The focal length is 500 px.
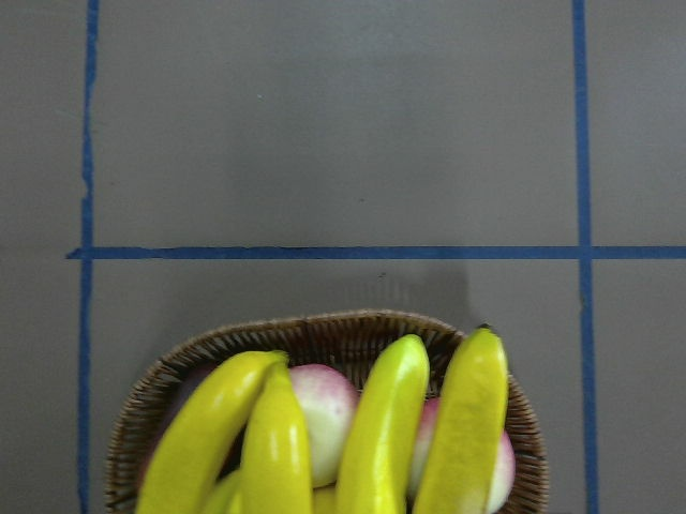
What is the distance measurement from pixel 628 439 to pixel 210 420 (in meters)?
0.315

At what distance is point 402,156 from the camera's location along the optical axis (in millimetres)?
400

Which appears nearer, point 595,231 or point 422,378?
point 422,378

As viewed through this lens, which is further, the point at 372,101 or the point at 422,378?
the point at 372,101

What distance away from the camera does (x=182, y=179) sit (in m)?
0.407

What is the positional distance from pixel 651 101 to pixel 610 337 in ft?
0.625

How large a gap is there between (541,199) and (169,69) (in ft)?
1.055

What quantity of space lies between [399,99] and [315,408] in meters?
0.248

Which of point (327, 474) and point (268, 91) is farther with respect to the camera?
point (268, 91)

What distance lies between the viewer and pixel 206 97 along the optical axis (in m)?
0.409

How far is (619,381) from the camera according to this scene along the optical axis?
38.5cm

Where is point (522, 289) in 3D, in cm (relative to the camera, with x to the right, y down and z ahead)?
(14.1, 2.7, 39.1)

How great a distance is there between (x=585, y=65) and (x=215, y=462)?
40.1 cm

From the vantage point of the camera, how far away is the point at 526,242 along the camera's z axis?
0.392 m

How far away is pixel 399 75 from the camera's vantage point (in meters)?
0.403

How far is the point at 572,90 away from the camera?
395 mm

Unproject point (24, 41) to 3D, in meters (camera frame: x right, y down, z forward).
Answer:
(-0.272, -0.182, 0.418)

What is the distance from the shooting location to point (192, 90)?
1.344ft

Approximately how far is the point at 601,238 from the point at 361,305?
196 millimetres

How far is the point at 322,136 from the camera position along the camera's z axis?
1.324 ft

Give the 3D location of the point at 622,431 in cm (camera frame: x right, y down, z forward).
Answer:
(21.6, 13.7, 38.4)
